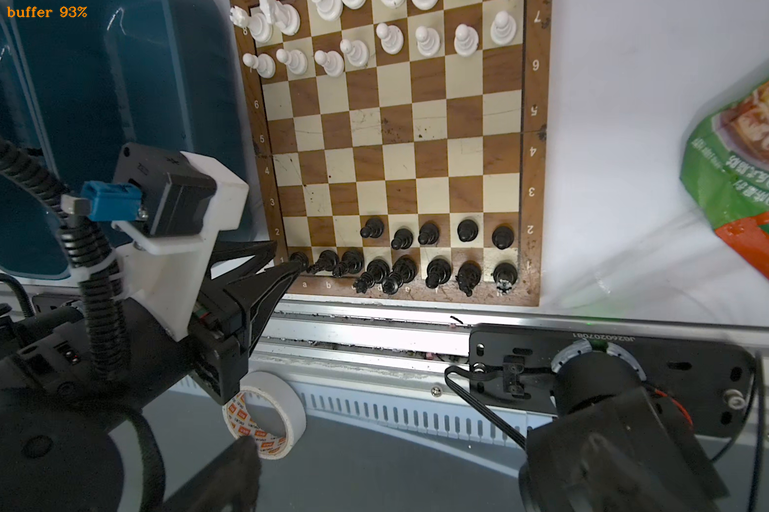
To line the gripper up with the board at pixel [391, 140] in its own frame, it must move 5.5 cm up.
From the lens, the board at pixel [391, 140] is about 25.2 cm away.
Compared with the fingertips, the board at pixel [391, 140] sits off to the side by 1.7 cm left.
